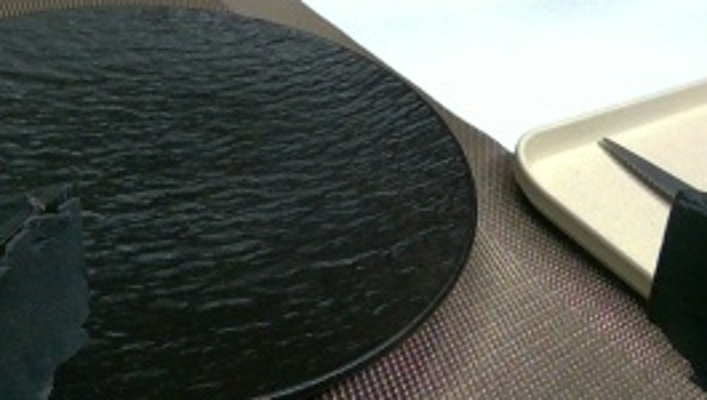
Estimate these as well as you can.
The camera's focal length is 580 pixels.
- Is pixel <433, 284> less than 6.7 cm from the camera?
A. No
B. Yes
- A.
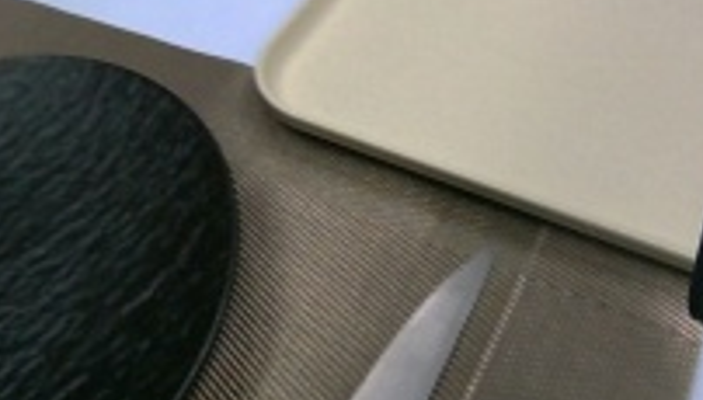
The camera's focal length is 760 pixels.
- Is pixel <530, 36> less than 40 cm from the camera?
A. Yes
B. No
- A.
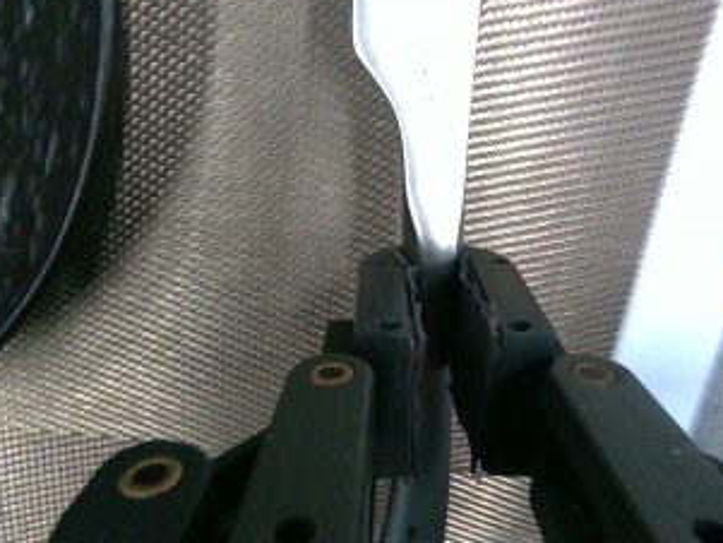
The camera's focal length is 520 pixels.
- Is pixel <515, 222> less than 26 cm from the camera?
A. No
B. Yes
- B.
